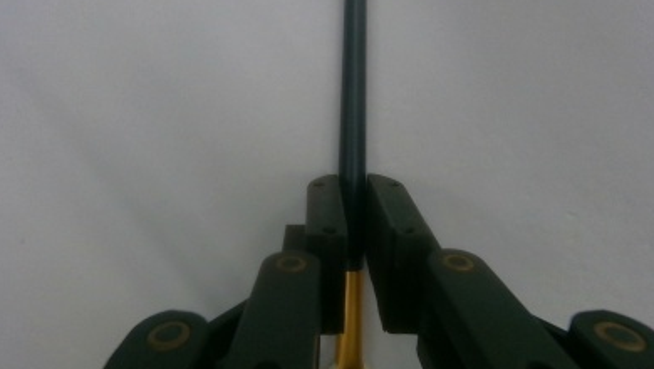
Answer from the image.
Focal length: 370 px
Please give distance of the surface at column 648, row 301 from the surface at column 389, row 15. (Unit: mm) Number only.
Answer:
114
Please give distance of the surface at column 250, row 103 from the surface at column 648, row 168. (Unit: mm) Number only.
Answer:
118
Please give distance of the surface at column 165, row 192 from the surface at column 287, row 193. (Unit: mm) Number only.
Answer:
38
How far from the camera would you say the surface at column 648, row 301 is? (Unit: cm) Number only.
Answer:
11.0
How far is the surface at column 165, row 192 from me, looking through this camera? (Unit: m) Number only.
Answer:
0.111
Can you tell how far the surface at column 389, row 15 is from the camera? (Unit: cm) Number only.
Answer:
10.6
